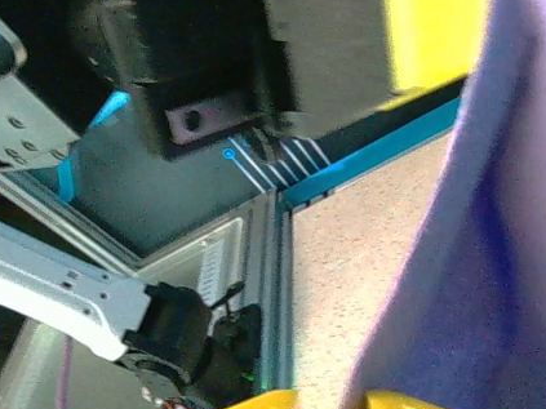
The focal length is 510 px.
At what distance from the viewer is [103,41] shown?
20.4 centimetres

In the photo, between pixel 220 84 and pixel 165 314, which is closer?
pixel 220 84

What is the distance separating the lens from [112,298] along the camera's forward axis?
1.456ft

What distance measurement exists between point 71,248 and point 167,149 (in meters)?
0.709

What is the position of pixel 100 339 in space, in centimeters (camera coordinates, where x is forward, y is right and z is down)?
(43.5, -14.4, 11.4)

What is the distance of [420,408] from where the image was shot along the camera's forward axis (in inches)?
3.05

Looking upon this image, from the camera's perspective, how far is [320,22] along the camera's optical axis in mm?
108

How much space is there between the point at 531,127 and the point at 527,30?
0.017 meters

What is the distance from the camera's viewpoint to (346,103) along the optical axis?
0.367ft

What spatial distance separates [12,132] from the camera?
23.9cm

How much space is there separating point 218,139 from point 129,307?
0.338 metres

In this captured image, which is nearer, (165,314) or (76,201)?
(165,314)

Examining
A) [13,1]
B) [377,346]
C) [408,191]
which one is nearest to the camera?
[377,346]

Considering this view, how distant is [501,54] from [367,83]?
0.094 ft

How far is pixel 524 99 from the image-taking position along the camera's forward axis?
89 millimetres

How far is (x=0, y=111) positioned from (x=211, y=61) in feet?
0.467

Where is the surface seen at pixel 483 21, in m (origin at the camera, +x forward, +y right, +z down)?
(0.089, 0.038, -0.033)

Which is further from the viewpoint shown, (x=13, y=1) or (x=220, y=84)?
(x=13, y=1)

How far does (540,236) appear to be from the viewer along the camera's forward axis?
0.098 meters

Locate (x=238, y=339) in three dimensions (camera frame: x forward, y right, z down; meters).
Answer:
(0.556, -0.038, 0.149)

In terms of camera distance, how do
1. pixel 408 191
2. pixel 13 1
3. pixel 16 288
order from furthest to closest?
1. pixel 408 191
2. pixel 16 288
3. pixel 13 1

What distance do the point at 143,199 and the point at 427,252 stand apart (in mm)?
730

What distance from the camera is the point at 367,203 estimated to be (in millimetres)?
607
